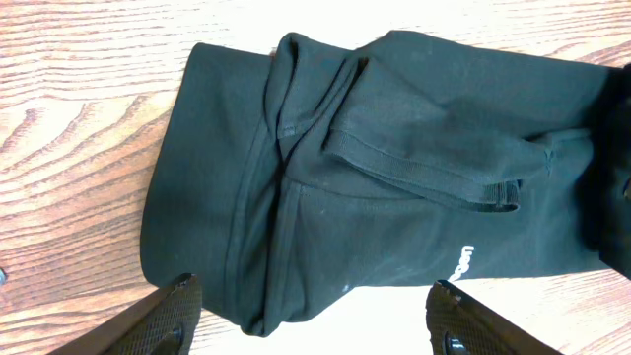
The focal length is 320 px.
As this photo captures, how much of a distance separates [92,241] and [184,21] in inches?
6.06

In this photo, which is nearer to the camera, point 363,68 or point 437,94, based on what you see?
point 363,68

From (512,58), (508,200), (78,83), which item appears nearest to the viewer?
(78,83)

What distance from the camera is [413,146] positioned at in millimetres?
217

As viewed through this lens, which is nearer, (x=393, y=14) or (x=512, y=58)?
(x=393, y=14)

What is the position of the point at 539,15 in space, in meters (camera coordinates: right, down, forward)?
(0.183, -0.134, 0.260)

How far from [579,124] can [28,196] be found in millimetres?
421

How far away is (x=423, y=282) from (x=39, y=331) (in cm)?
26.1

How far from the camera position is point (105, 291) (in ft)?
0.694

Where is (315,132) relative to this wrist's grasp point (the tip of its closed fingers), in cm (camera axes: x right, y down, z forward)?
(0.0, -6.2, 10.4)

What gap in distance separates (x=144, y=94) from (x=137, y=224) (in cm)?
8.5

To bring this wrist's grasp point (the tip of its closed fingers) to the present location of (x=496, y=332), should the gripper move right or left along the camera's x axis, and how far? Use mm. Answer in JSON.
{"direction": "right", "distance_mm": 37}

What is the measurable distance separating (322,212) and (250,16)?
137 millimetres

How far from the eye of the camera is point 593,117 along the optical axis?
279 mm

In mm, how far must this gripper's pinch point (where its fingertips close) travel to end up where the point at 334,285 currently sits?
110

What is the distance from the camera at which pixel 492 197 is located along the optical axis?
8.58 inches

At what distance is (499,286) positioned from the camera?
0.285 m

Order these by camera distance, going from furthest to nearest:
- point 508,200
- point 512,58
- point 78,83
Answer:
1. point 512,58
2. point 508,200
3. point 78,83

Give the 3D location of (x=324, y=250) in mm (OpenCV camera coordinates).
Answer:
(5, 45, 199)

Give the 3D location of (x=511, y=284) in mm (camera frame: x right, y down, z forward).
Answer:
(176, 96, 288)

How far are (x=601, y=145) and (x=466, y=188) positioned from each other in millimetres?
156

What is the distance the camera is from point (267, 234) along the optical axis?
0.681 ft

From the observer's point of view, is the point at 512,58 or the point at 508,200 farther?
the point at 512,58

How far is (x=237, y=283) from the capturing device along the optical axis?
0.660 ft

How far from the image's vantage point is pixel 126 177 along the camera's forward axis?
20.6 cm

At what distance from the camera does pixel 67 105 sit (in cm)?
19.4

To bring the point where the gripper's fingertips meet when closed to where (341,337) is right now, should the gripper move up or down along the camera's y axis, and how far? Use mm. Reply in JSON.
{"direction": "down", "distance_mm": 94}
